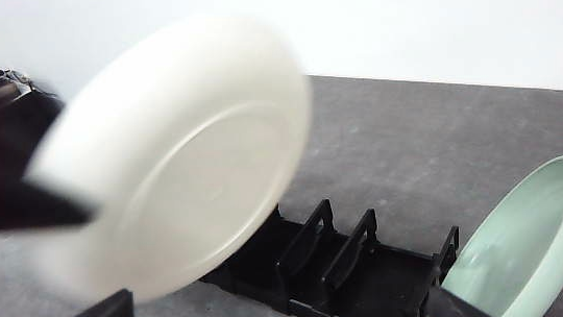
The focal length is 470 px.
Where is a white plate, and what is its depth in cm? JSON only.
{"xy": [182, 139], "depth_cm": 26.7}
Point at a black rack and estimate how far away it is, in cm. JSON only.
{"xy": [359, 288], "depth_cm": 49.9}
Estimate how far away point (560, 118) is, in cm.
62.5
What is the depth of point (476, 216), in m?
0.539
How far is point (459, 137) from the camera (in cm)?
65.6
